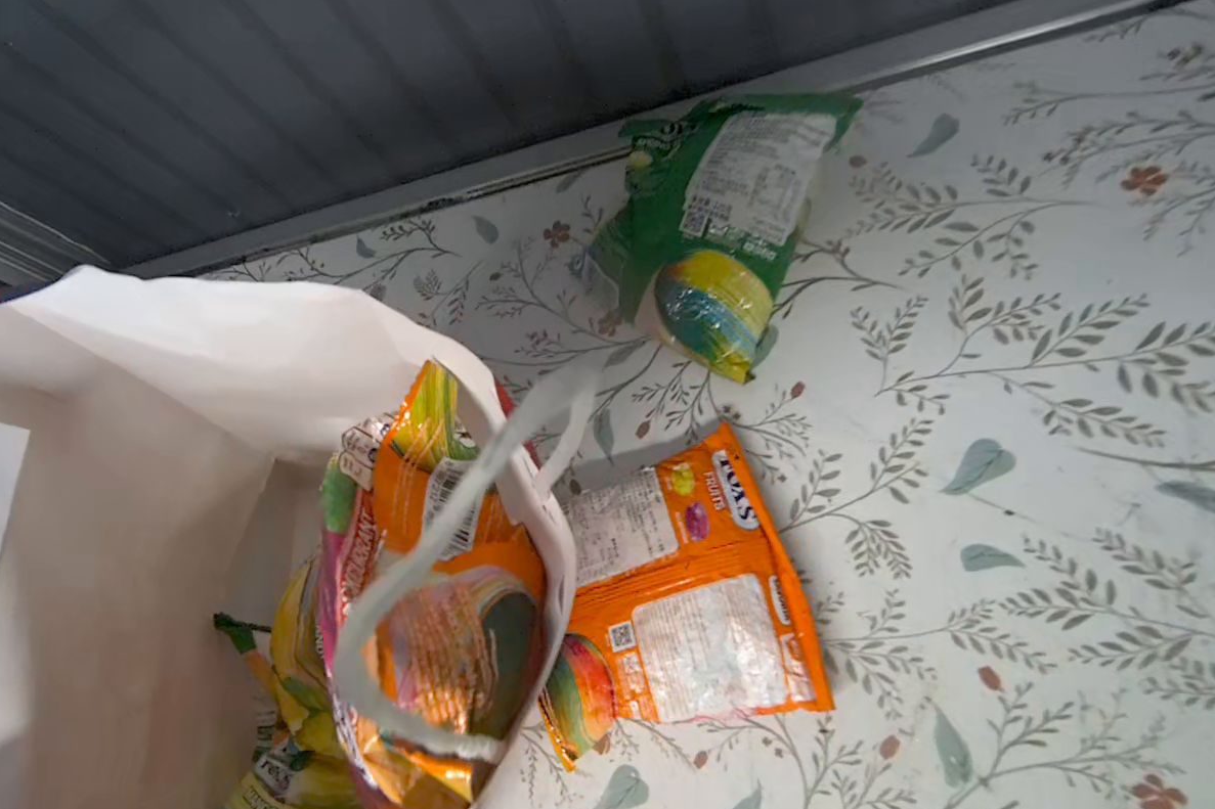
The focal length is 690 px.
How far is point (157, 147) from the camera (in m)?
0.513
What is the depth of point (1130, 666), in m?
0.278
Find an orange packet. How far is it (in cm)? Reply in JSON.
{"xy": [688, 599], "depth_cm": 32.6}
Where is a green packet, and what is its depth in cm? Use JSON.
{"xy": [719, 229], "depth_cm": 35.0}
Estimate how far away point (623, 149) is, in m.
0.447
